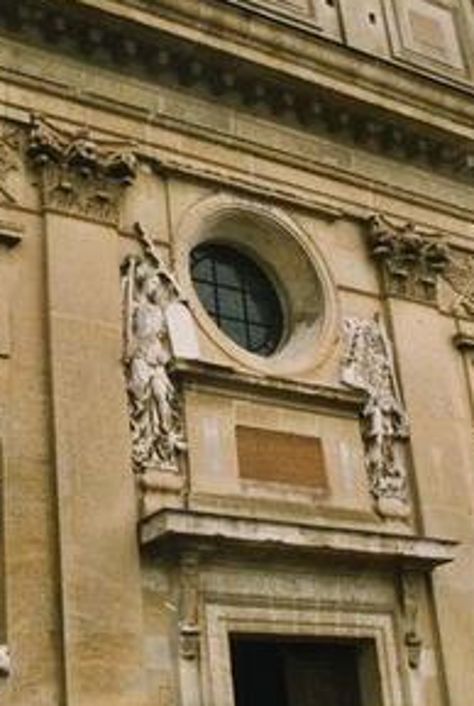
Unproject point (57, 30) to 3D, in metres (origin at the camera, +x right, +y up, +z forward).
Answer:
(-1.64, 2.94, 11.51)

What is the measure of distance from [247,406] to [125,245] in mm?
1826

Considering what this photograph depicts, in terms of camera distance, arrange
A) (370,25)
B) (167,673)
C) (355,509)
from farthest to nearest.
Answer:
1. (370,25)
2. (355,509)
3. (167,673)

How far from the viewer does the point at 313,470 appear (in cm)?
1170

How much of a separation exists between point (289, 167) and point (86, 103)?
2.37 m

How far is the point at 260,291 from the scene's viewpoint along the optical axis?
12.9 metres

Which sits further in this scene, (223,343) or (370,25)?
(370,25)

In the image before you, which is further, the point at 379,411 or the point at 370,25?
the point at 370,25

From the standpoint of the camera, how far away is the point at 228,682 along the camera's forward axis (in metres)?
10.2

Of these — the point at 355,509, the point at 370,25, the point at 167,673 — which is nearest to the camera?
the point at 167,673

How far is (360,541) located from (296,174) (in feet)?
12.9

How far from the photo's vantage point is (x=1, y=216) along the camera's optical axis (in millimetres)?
10698

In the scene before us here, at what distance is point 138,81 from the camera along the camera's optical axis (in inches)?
474

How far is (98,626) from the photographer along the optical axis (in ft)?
31.7

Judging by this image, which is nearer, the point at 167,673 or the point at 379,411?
the point at 167,673

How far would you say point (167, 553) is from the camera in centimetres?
1023

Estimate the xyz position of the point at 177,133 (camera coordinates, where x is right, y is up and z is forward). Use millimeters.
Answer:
(-575, 2104, 12123)

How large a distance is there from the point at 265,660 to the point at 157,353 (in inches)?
125

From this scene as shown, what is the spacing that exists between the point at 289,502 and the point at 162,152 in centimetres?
347

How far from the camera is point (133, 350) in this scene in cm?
1089

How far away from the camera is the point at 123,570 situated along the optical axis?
9997 millimetres

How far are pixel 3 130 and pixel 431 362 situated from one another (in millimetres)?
4987

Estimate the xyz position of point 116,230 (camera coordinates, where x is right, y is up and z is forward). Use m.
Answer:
(-1.08, 1.09, 11.23)
